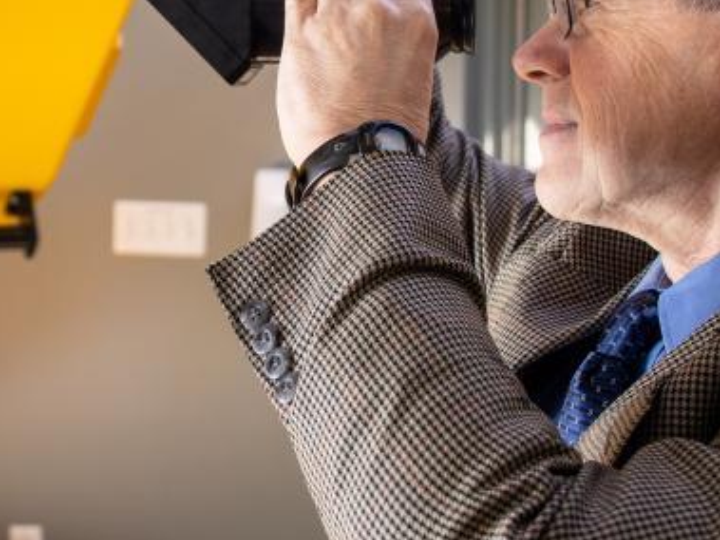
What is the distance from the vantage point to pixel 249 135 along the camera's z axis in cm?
300

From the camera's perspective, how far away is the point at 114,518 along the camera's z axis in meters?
3.16

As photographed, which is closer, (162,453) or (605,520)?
(605,520)

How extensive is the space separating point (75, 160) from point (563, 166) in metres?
2.12

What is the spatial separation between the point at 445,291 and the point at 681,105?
244mm

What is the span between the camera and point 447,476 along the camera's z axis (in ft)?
2.49

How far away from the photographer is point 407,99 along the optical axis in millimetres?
845

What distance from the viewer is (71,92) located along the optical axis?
1.46 metres

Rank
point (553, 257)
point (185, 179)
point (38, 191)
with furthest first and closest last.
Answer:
point (185, 179) > point (38, 191) > point (553, 257)

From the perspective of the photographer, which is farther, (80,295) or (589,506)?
(80,295)

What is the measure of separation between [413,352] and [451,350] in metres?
0.02

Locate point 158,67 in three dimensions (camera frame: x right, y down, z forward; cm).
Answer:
(-38, -39, 301)

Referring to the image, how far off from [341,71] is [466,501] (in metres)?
0.23

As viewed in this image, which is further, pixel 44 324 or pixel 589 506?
pixel 44 324

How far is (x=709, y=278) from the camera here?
3.28 feet

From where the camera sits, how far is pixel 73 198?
9.92ft

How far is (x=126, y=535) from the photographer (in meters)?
3.16

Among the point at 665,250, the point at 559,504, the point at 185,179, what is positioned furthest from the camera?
the point at 185,179

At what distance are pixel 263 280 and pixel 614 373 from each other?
0.33 metres

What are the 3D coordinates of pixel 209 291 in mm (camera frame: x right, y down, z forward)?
(-282, 41, 2981)

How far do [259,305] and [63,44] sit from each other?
651mm

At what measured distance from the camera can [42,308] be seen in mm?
3058

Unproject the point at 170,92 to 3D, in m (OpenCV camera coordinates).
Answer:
(-0.36, -0.34, 3.01)
